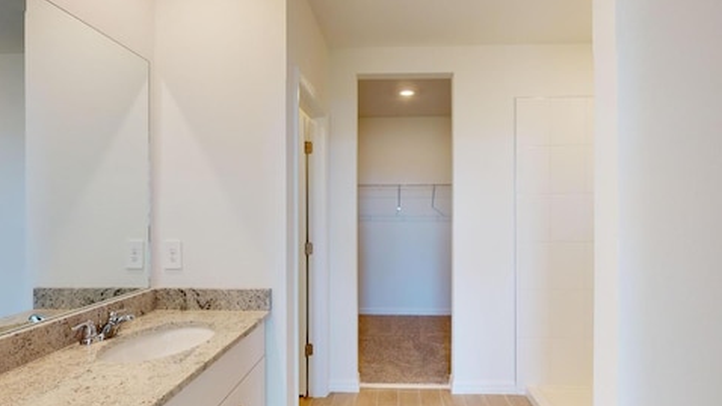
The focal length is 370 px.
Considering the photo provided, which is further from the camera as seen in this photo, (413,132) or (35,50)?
(413,132)

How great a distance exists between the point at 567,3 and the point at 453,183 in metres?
1.28

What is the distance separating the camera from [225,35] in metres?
1.73

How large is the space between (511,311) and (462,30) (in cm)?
199

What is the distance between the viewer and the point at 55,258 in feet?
4.51

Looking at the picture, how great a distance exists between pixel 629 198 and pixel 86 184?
6.34 ft

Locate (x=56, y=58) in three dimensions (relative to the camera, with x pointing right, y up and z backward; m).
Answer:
(-1.05, 0.50, -1.38)

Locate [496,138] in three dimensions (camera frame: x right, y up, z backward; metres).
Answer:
(1.00, 0.47, -2.67)

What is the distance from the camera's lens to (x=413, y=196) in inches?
193

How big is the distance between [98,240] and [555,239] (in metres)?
2.68

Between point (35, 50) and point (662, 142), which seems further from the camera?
point (35, 50)

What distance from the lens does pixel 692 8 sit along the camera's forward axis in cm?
108

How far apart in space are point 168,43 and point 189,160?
1.80 feet

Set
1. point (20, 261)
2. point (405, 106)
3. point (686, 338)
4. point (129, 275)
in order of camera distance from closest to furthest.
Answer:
point (686, 338), point (20, 261), point (129, 275), point (405, 106)

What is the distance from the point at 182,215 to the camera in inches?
68.5

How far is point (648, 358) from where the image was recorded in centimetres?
107

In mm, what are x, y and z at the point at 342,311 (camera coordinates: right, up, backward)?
(-126, -799, -2720)

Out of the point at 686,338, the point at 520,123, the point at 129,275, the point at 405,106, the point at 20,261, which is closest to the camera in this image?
the point at 686,338

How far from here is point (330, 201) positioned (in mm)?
2741

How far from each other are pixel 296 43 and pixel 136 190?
1018mm

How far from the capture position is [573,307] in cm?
259

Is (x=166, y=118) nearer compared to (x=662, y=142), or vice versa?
(x=662, y=142)

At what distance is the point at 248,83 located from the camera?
1.71 metres
